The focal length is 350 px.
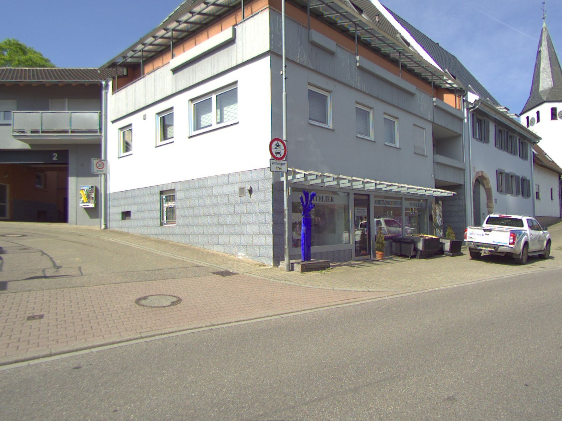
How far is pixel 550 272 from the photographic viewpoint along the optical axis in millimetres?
10063

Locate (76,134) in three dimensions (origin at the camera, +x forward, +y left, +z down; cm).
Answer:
(1592, 943, -338)

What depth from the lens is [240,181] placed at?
34.1 feet

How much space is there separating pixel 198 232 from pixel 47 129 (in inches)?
400

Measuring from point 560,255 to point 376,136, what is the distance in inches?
397

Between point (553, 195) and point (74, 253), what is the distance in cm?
4050

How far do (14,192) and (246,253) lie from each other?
18204 millimetres

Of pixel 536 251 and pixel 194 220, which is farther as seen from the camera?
pixel 536 251

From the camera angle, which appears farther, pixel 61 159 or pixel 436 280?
pixel 61 159

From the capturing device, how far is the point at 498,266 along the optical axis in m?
11.3

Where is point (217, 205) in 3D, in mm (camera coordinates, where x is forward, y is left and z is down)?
(11014, 2025, -141)

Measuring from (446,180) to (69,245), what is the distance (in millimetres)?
17578

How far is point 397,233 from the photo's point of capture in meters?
15.7

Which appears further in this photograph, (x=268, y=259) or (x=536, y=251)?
(x=536, y=251)

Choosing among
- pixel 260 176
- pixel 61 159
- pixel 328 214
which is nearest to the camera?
pixel 260 176

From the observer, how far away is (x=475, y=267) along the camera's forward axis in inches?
431

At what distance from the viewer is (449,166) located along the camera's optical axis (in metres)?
18.0

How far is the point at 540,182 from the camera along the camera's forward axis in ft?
100.0

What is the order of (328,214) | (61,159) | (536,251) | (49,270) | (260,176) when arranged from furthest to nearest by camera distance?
(61,159)
(536,251)
(328,214)
(260,176)
(49,270)

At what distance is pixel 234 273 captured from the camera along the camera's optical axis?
833 centimetres

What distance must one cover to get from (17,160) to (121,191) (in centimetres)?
674

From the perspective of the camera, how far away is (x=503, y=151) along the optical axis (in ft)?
78.3

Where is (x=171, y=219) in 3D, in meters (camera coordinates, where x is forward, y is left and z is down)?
(12.98, 4.11, 0.33)
